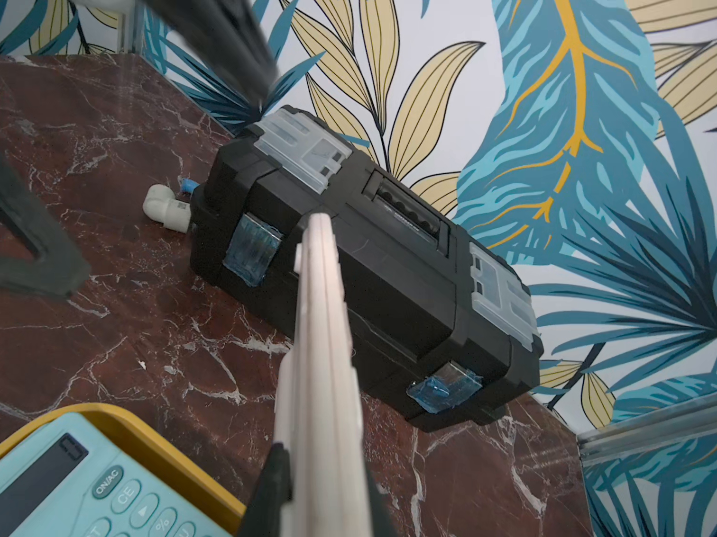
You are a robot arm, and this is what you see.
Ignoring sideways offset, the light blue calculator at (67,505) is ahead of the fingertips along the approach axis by 5 centimetres.
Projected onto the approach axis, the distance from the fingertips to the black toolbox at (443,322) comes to 21 centimetres.
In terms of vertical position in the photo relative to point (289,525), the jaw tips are further up.
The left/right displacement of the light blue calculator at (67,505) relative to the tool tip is 15 centimetres left.
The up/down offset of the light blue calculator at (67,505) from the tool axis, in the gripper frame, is 10 centimetres down.
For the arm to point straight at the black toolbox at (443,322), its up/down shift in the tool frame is 9 centimetres down.
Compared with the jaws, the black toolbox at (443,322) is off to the right.
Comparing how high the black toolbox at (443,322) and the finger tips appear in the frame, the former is higher.
